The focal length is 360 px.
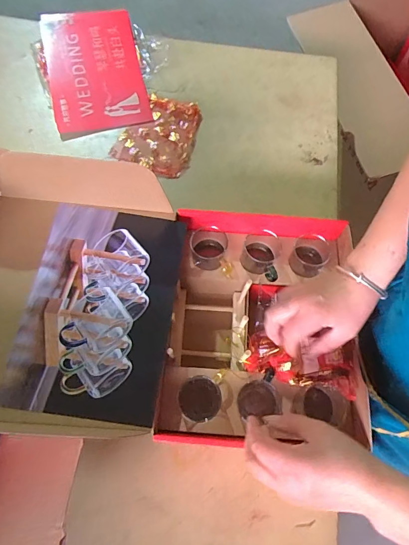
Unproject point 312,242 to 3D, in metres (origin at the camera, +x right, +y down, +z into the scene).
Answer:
(0.184, -0.051, 0.609)

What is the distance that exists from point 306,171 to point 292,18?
2.206 ft

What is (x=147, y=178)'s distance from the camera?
1.657 ft

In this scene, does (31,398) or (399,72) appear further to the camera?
(399,72)

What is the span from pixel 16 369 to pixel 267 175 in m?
0.563

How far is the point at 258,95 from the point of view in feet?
2.746

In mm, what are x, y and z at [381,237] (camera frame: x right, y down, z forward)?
(204, -41, 414)

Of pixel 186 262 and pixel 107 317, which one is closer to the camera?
pixel 107 317

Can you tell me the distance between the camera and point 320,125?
79.0 cm

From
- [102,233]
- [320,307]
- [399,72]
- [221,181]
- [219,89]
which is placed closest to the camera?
[320,307]

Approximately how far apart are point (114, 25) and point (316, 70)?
48.9cm

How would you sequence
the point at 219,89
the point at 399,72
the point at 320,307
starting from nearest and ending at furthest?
the point at 320,307, the point at 219,89, the point at 399,72

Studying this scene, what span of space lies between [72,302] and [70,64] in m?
0.591

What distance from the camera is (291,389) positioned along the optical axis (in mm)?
520

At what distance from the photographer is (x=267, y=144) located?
771 mm

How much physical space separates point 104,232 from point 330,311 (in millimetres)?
341

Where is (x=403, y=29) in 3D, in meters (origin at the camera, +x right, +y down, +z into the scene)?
(0.680, -0.832, 1.223)

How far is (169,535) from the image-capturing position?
499 mm

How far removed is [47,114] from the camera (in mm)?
773

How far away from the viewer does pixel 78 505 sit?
20.10 inches

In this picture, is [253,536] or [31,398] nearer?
[31,398]

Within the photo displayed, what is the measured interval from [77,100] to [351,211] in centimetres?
90.6

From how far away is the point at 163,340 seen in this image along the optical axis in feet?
2.158
